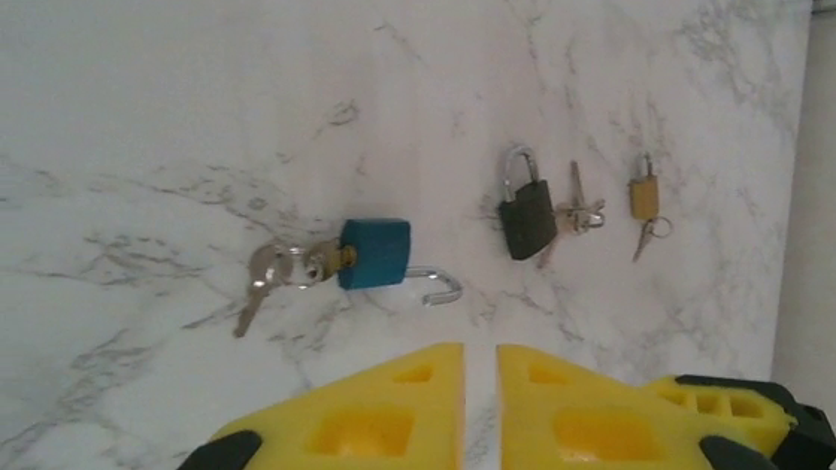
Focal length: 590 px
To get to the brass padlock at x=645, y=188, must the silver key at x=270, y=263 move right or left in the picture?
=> Right.
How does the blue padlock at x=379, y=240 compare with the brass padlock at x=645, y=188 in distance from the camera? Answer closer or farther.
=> Closer.
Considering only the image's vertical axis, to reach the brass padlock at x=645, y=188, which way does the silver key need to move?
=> Up.
